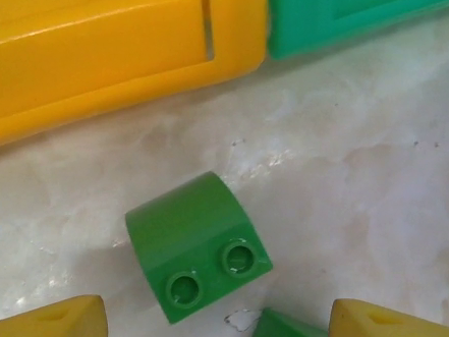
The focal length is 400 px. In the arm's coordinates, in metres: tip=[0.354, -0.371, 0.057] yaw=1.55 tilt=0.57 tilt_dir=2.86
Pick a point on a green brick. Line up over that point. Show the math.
Green brick: pixel (197, 255)
Going straight down, the gripper lands at: (211, 306)
Error right in the picture ~ -0.003 m
Error up in the picture ~ 0.013 m
Picture right, in the arm's axes = (cos(yaw), sin(yaw)) = (cos(1.55), sin(1.55)) = (0.021, 1.000)
Picture up, in the arm's axes = (-sin(yaw), cos(yaw)) = (-1.000, 0.021)
Move = error right * picture right + error up * picture up = -0.003 * (0.021, 1.000) + 0.013 * (-1.000, 0.021) = (-0.013, -0.003) m
Goal = tip + move = (0.354, -0.371) + (-0.013, -0.003) = (0.341, -0.374) m
Length of the move = sqrt((-0.013)**2 + (-0.003)**2) = 0.013 m
Lined up already (within 0.02 m)? 0.013 < 0.02, so yes
